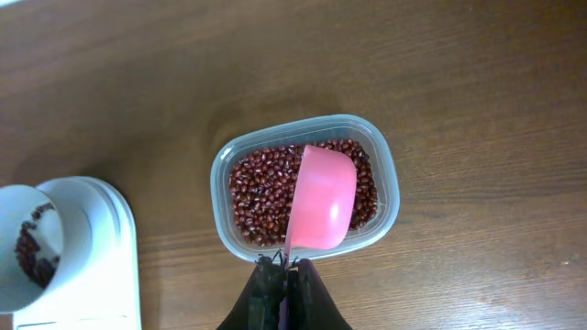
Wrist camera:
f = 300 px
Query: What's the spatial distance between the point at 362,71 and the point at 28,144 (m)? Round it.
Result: roughly 0.46 metres
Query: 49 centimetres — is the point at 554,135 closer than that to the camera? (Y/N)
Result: Y
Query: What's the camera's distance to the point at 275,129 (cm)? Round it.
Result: roughly 27 centimetres
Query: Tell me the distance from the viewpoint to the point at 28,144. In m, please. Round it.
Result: roughly 0.41 metres
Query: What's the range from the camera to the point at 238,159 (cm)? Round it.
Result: roughly 29 centimetres
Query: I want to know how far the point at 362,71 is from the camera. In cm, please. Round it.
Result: roughly 34 centimetres
